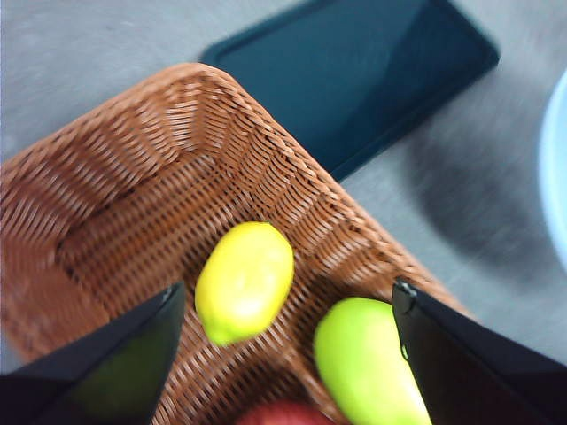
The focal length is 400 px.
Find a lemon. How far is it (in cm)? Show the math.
Location: (244, 280)
Edge pixels: (209, 340), (278, 230)
Span in the image = √((278 − 209)² + (340 − 230)²) = 130 px
True span ≈ 7.9 cm
Distance = focal length × true span / span in the image = 400 × 7.9 / 130 = 24.3 cm
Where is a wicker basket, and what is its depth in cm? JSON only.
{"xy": [134, 159], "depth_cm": 29.4}
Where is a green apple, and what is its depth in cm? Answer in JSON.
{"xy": [363, 363], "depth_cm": 21.8}
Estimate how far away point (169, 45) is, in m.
0.362
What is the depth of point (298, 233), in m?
0.297
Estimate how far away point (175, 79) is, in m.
0.279
